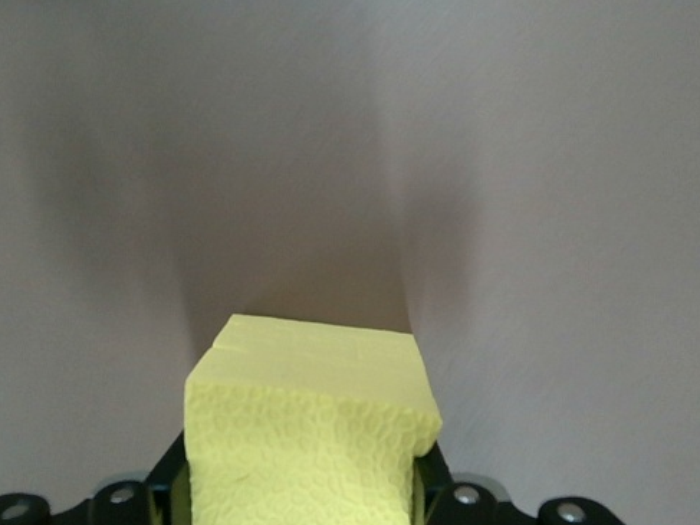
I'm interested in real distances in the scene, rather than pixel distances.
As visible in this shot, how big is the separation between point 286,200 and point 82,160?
0.069 meters

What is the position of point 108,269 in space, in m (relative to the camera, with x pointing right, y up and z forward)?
(-0.082, -0.002, 0.188)

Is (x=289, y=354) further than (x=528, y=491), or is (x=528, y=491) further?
(x=528, y=491)

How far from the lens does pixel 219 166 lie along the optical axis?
0.592ft

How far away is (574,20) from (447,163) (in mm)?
57

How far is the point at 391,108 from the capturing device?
17.5cm

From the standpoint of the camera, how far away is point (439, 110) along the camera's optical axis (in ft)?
0.574

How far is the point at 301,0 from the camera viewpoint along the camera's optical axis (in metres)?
0.171

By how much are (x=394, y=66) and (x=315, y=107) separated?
28mm

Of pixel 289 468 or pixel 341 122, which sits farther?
pixel 341 122

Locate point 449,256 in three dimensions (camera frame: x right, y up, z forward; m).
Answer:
(0.032, 0.002, 0.182)

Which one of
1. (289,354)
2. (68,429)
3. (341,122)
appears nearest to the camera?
(289,354)

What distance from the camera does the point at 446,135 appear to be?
0.176 metres

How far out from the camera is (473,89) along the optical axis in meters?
0.173

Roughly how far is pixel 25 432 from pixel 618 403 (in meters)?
0.208

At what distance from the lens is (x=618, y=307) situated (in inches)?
7.20

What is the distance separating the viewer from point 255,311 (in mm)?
188

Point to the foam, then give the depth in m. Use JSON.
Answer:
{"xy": [308, 462], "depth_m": 0.129}
